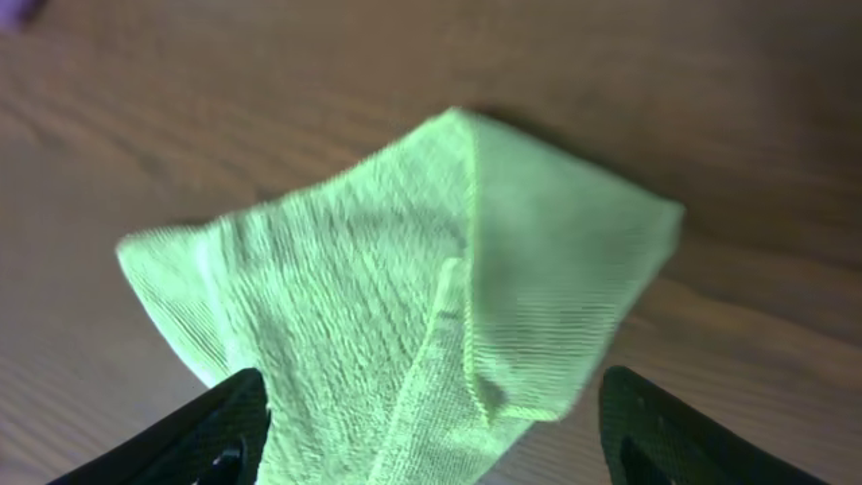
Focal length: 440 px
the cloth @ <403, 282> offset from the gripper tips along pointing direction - 11 cm
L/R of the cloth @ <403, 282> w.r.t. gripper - Left
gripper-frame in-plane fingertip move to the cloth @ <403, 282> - 1 cm left, 4 cm down
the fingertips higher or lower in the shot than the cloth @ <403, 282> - Lower
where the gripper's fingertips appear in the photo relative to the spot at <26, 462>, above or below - Above
